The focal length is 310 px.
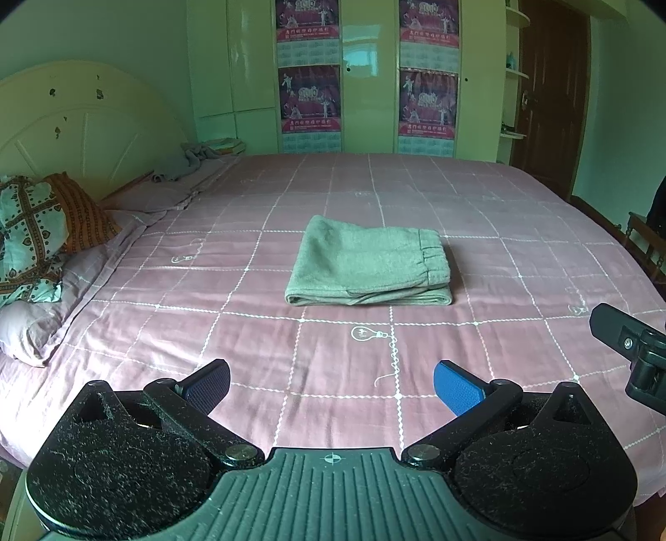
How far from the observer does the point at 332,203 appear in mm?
914

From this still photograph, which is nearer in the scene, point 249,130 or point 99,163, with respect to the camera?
point 99,163

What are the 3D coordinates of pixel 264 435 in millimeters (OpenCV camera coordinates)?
(-87, 188, 356)

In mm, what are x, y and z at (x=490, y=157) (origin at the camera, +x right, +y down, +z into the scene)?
(1104, -911, 1880)

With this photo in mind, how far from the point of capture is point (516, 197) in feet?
3.184

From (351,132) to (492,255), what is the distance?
1499 millimetres

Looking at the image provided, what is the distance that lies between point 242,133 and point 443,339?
6.264 feet

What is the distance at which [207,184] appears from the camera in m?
1.130

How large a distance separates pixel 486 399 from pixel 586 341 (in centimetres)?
56.3

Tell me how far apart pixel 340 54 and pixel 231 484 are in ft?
6.688

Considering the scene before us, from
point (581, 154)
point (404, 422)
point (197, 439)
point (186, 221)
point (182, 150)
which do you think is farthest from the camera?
point (581, 154)

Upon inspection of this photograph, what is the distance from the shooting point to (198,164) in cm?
125.8

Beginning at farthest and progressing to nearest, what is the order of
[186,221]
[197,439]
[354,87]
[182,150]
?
[354,87] > [182,150] > [186,221] > [197,439]

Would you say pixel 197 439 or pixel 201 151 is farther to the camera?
pixel 201 151

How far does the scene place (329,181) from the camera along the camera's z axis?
3.554 feet

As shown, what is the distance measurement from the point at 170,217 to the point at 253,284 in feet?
1.607

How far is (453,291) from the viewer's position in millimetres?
579

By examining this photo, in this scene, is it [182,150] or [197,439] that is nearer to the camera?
[197,439]

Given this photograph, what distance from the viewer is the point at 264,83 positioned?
5.324ft

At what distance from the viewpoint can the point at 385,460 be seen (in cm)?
6.0

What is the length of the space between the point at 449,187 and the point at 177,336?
985 mm

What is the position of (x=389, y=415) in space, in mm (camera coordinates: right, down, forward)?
(73, 166, 376)

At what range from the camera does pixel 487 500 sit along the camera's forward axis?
0.043 meters
